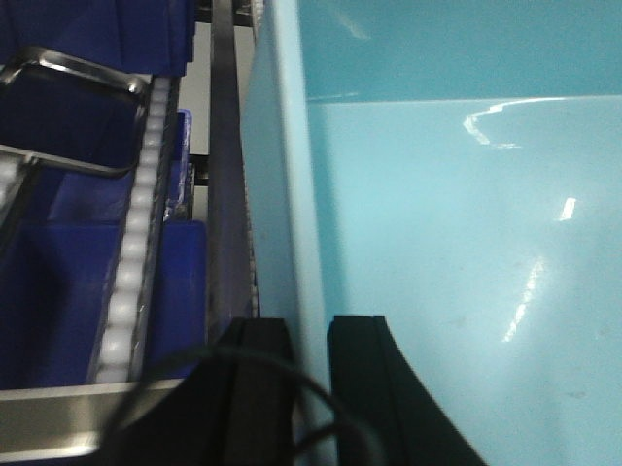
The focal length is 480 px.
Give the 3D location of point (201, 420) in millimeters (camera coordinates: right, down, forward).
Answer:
(-16, 34, 78)

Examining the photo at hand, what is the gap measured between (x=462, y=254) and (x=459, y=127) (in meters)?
0.063

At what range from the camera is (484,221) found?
21.5cm

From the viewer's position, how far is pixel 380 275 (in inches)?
8.17

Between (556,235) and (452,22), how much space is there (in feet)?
0.350

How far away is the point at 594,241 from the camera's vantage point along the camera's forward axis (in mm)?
222

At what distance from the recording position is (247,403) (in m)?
0.085

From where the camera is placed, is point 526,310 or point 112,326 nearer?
point 526,310

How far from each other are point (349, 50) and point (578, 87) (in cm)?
11.8

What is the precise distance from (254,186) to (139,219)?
13.43 inches

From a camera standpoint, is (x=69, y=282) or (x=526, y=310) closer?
(x=526, y=310)

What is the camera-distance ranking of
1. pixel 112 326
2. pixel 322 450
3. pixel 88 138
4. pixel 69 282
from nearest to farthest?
pixel 322 450
pixel 112 326
pixel 88 138
pixel 69 282

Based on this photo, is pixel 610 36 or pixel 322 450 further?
pixel 610 36

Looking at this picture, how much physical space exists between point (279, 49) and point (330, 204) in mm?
103

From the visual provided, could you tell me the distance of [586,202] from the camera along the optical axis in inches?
8.89

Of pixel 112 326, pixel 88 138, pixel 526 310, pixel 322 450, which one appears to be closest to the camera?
pixel 322 450

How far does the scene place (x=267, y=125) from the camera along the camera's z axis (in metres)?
0.151

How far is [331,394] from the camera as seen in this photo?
0.087 metres

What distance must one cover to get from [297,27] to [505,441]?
6.95 inches

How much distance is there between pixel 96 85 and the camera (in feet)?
2.145

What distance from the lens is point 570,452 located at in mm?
192

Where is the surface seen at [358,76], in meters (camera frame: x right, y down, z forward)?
(0.028, -0.063, 0.225)

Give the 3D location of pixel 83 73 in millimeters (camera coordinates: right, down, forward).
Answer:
(-288, -185, 646)
